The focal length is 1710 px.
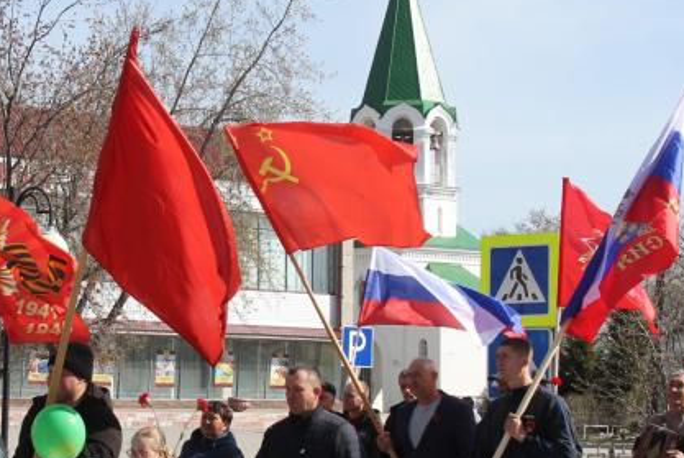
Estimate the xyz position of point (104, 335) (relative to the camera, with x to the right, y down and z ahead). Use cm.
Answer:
(-397, 178, 2842)

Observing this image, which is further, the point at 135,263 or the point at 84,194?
the point at 84,194

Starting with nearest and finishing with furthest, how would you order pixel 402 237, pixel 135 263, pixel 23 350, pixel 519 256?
pixel 135 263
pixel 402 237
pixel 519 256
pixel 23 350

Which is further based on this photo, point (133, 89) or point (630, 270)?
point (630, 270)

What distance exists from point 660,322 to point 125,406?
2326 centimetres

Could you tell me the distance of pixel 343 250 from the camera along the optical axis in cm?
2478

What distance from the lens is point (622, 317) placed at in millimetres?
40230

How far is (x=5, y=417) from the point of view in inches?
512

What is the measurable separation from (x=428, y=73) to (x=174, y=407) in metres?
21.8

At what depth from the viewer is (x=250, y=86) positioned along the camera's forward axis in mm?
28108

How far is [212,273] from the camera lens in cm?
988

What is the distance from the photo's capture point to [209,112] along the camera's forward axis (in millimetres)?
27899

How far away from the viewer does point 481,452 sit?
1057 centimetres

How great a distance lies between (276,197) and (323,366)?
56272 mm

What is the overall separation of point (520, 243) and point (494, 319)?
0.94 meters

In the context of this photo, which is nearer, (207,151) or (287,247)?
(287,247)

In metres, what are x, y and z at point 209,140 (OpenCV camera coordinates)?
(-2.17, -1.45, 28.01)

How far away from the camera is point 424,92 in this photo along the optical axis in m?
71.8

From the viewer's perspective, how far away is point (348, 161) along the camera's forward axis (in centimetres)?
1172

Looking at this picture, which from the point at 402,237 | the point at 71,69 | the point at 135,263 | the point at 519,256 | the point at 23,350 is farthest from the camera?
the point at 23,350

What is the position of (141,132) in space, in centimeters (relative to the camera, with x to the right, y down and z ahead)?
(-116, -57, 995)

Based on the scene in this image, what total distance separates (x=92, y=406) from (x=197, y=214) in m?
1.27

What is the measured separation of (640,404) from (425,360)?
973 inches
